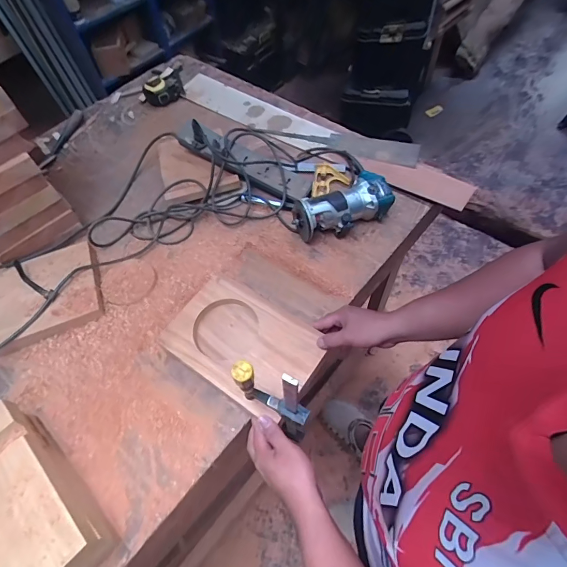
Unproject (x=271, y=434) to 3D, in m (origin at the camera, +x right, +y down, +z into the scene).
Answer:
(-0.016, 0.204, 0.502)

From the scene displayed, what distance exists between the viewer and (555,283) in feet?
0.866

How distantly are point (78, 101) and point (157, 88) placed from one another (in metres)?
1.060

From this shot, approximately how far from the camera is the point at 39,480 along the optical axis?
49.2cm

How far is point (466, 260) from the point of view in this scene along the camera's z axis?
1744mm

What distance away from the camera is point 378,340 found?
552 millimetres

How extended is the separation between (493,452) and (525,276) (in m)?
0.286

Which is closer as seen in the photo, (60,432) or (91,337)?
(60,432)

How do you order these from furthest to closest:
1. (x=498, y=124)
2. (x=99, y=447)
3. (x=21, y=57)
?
(x=498, y=124) > (x=21, y=57) > (x=99, y=447)

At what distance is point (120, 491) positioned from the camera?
1.882 feet

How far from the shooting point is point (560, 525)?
180mm

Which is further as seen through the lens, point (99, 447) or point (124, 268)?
point (124, 268)

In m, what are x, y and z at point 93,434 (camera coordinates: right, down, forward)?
(-0.313, 0.249, 0.616)

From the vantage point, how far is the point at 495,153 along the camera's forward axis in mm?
2087

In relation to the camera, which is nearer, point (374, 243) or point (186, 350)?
point (186, 350)

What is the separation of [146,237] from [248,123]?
45.2 centimetres

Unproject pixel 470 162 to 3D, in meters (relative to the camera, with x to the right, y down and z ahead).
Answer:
(1.048, -0.680, 2.093)

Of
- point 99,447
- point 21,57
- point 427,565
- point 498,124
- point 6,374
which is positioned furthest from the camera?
point 498,124

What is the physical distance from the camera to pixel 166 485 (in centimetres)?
57.0

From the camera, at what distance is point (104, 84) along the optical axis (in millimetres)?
1865

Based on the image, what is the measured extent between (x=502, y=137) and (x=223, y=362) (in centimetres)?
225.0

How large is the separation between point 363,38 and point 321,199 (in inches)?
56.13

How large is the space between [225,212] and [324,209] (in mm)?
236
